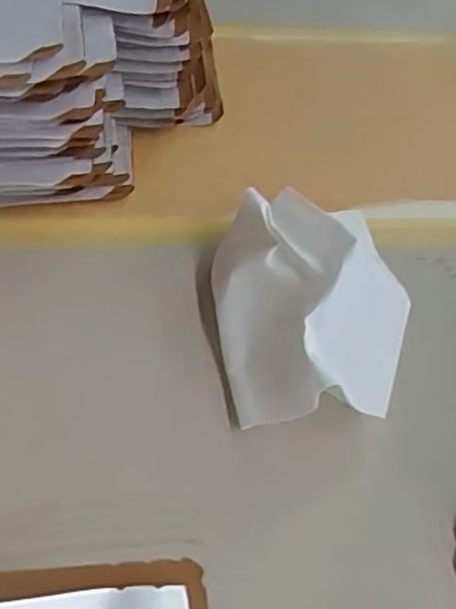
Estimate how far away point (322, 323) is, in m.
0.261
